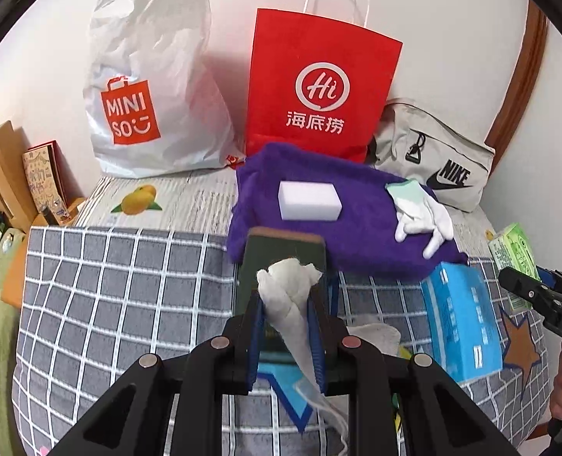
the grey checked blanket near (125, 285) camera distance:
22.2 centimeters
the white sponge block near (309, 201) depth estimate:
30.9 centimeters
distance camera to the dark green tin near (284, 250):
21.9 centimeters
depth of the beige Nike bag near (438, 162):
38.3 centimeters
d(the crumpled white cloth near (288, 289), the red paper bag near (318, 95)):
33.1 centimeters
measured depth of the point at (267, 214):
30.6 centimeters
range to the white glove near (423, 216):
33.8 centimeters
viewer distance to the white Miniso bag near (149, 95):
22.7 centimeters
